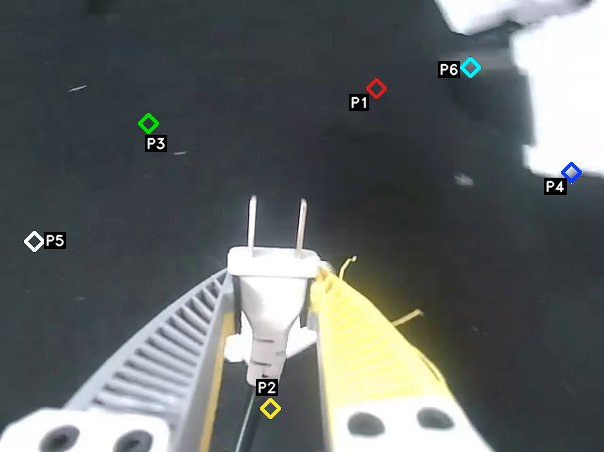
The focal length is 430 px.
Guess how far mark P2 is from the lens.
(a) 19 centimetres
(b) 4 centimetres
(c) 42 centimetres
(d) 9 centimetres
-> a
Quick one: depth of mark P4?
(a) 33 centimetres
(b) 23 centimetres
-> b
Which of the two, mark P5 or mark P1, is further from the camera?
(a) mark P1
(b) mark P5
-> a
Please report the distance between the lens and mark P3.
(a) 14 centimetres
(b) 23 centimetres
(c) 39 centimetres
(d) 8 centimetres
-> b
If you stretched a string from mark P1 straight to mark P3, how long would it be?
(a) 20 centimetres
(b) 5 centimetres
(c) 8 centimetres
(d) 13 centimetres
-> d
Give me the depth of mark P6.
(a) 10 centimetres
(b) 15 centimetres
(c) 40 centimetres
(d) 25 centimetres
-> d
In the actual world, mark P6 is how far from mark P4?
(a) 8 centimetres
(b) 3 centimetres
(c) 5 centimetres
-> a
